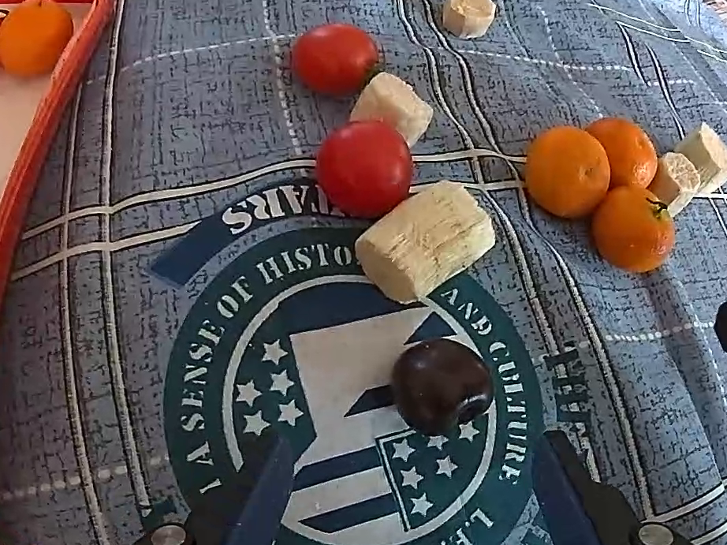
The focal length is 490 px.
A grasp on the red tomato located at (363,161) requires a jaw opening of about 0.031 m.
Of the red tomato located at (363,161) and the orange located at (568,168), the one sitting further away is the orange.
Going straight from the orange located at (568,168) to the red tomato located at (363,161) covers 0.077 m.
